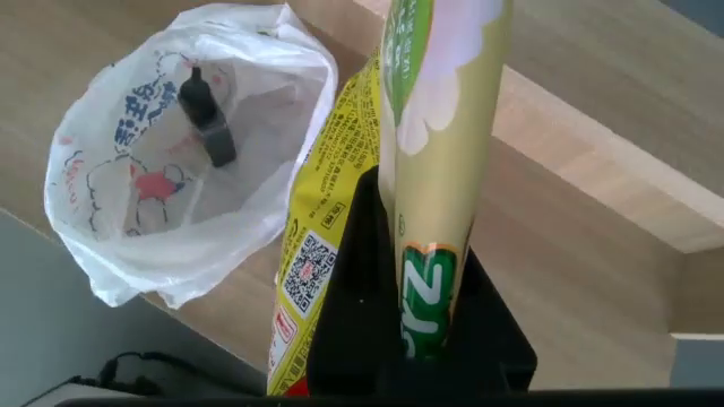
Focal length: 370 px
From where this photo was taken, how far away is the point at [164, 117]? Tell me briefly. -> About 45.4 cm.
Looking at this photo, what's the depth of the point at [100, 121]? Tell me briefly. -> Close to 39.0 cm.
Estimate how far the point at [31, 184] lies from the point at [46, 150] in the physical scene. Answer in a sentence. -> I get 4.3 cm.
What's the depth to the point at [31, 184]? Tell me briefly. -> Somewhere near 41.3 cm.
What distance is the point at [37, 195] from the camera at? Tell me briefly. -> 41.2 cm from the camera.
